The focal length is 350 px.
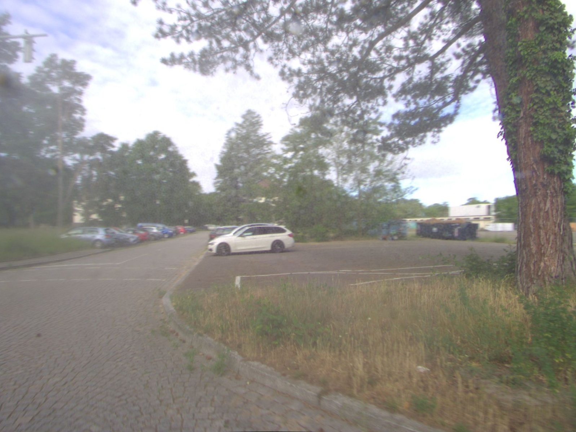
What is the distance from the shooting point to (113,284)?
359 inches

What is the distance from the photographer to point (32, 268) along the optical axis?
12.5m

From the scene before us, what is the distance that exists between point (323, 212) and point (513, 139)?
22.8 metres

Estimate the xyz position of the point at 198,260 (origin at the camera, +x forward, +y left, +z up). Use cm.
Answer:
(1674, 433, -203)

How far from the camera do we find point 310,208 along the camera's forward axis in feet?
93.7

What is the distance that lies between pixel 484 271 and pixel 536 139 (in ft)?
9.23

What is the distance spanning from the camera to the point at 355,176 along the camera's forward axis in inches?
1157

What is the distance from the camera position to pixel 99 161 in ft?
222

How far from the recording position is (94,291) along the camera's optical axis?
7975 millimetres

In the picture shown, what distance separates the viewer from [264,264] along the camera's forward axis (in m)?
13.3

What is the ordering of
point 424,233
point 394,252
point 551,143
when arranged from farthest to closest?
point 424,233
point 394,252
point 551,143

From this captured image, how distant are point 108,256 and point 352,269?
1295cm

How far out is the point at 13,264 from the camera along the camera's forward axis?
13057 mm

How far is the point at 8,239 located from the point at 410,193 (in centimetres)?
2607

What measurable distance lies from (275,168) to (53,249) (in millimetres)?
16652

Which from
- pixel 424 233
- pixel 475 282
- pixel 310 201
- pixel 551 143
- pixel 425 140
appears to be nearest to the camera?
pixel 551 143

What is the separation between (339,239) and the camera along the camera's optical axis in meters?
28.7

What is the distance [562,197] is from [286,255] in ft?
40.5

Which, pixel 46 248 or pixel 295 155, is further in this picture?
pixel 295 155

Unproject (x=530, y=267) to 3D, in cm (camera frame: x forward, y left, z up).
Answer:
(603, -400, -82)

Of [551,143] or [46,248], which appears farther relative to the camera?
[46,248]

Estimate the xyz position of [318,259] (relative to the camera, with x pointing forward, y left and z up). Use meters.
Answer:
(14.52, -1.22, -1.73)

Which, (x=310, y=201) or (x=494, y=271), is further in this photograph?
(x=310, y=201)
